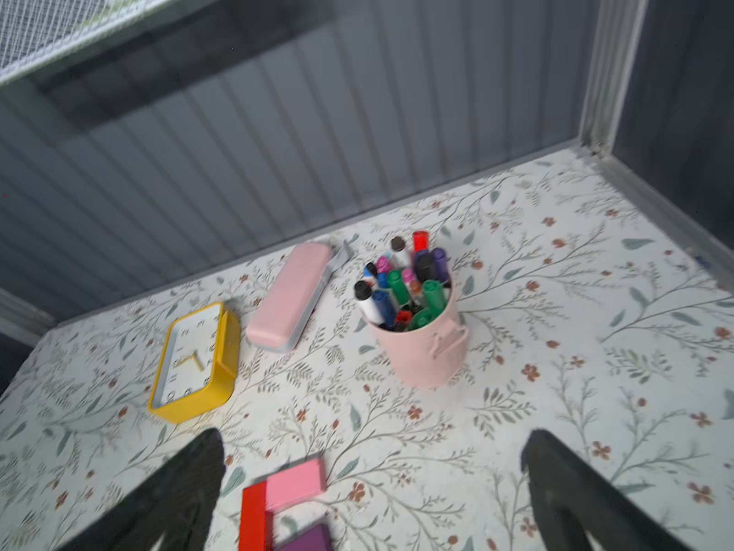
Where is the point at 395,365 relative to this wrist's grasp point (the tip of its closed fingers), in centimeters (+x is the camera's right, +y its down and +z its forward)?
(2.5, 3.8, 22.7)

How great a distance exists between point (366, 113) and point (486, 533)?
0.498 metres

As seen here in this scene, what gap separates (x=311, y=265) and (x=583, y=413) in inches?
14.97

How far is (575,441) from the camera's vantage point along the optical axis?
0.916ft

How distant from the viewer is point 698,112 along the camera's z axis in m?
0.340

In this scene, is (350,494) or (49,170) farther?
(49,170)

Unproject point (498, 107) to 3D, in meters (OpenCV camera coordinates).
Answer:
(0.211, -0.251, 0.481)

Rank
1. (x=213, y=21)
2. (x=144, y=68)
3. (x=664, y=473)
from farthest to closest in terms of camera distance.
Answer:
(x=144, y=68) → (x=213, y=21) → (x=664, y=473)

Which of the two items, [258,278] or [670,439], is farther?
[258,278]

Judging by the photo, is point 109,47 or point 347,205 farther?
point 347,205

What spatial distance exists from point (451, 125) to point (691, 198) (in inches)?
13.01

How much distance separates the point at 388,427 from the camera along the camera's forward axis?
342 millimetres

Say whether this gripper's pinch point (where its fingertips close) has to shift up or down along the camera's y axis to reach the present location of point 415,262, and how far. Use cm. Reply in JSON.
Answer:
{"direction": "up", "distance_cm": 6.0}

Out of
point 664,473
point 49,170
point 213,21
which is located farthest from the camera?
point 49,170

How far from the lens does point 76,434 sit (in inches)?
19.19

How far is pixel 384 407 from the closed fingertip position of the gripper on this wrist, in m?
0.278

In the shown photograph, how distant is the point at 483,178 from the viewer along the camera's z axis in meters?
0.555

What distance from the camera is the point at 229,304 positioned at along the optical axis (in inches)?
22.11

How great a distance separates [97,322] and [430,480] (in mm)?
725

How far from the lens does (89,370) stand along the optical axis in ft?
1.876

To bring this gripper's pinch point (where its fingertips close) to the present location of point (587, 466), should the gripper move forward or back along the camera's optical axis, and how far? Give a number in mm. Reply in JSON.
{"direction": "back", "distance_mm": 22}

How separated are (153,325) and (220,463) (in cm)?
61.1

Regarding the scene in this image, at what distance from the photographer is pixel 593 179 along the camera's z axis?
18.46 inches

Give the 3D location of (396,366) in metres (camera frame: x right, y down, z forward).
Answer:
(0.031, 0.087, 0.321)

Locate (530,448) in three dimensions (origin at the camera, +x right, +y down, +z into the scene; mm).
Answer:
(50, 49, 94)

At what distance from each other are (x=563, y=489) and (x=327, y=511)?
0.304 metres

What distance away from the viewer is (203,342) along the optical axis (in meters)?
0.478
